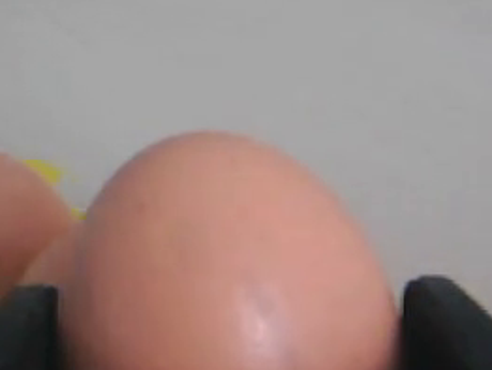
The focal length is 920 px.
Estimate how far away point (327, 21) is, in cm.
29.7
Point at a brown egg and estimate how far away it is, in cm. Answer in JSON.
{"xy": [228, 308], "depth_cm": 9.9}
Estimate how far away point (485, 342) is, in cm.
9.7
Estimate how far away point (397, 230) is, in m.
0.229
